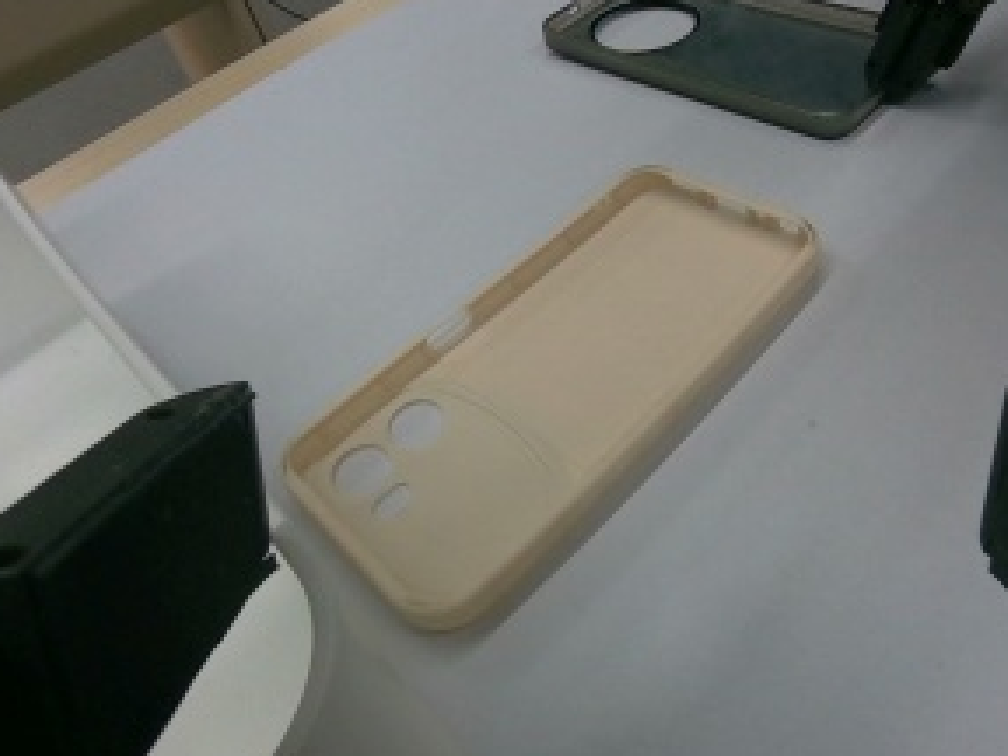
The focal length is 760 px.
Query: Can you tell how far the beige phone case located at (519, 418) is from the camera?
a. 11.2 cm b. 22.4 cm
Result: b
